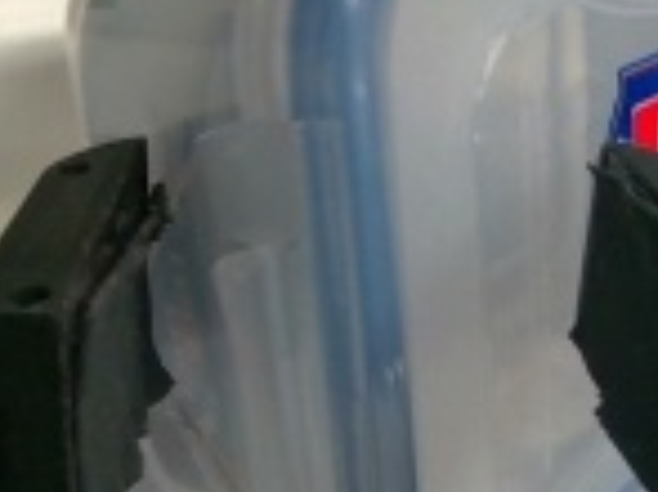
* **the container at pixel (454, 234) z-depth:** 9.4 centimetres.
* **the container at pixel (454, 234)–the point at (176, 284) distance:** 2.9 centimetres.
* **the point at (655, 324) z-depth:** 8.7 centimetres.
